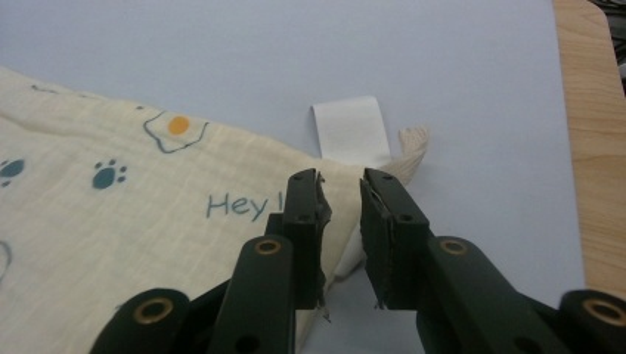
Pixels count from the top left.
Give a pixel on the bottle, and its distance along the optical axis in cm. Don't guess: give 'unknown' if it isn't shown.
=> unknown
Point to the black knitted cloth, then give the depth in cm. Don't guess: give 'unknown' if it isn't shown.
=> unknown
Point to the white label, then give the depth in cm. Don't guess: give 'unknown' if it isn't shown.
=> [352, 132], 14.9 centimetres
